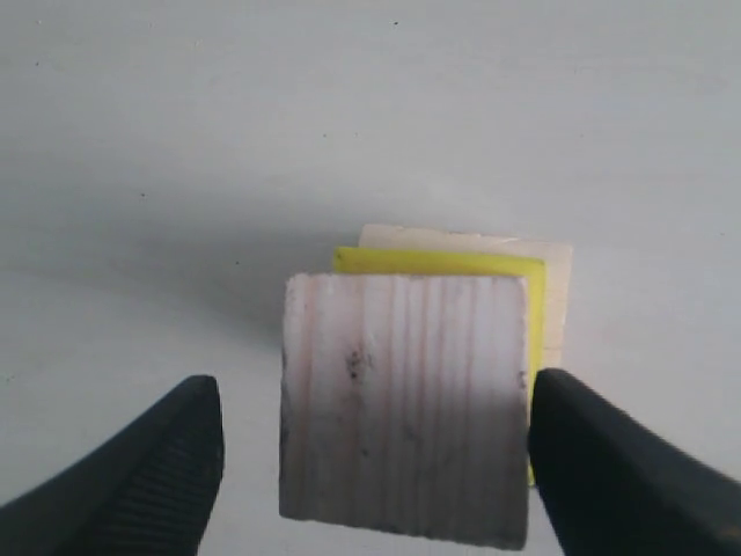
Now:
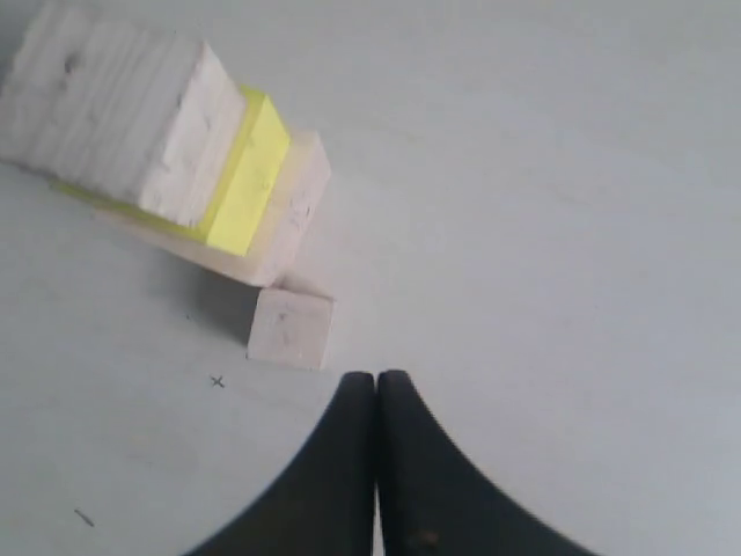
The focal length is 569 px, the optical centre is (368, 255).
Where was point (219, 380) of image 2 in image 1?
hidden
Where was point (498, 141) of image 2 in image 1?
out of view
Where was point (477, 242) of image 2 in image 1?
out of view
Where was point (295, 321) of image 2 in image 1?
hidden
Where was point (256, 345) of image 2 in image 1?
hidden
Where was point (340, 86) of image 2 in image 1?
[535, 143]
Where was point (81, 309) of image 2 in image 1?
hidden
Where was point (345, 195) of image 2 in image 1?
[586, 268]
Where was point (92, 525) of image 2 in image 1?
out of view
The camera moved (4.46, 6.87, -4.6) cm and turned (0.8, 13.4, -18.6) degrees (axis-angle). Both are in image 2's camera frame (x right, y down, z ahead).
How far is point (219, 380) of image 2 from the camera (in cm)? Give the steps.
In image 1: hidden, so can't triangulate
Depth ≈ 32.9 cm
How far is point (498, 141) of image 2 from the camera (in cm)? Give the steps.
In image 1: out of view, so can't triangulate
Depth ≈ 33.8 cm
